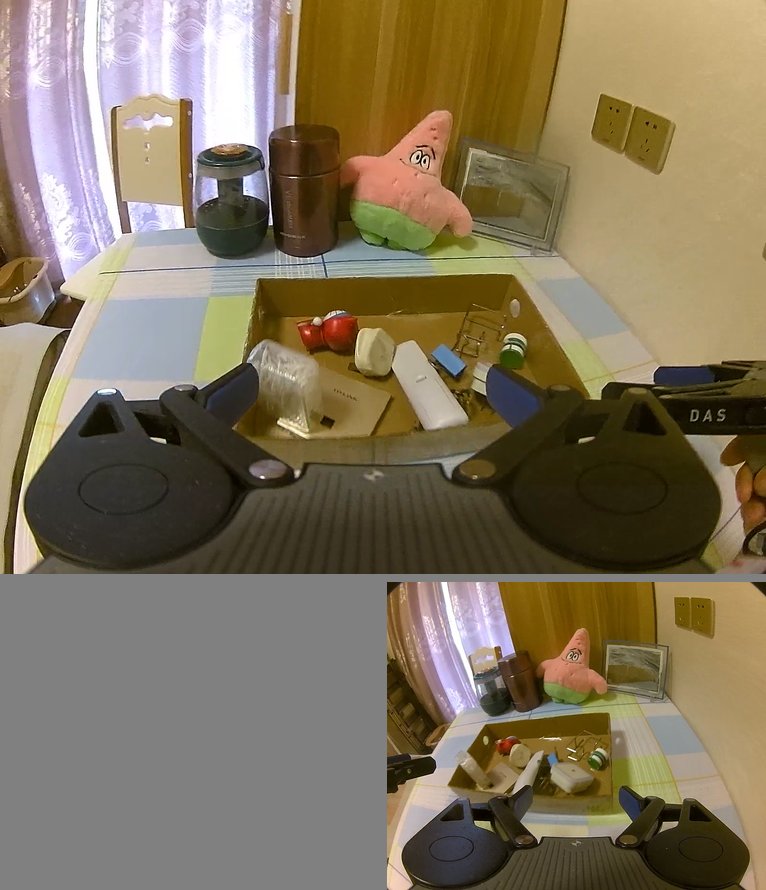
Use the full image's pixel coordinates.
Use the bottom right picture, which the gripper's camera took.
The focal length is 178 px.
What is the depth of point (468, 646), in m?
1.16
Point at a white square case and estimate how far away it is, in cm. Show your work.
Location: (572, 777)
Edges: (552, 765), (586, 788)
Apparent size = √((586 − 552)² + (788 − 765)²) = 41 px
True size ≈ 7.2 cm
Distance = focal length × true size ÷ apparent size = 178 × 7.2 ÷ 41 = 31.3 cm
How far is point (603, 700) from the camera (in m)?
0.54
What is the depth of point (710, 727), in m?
0.31
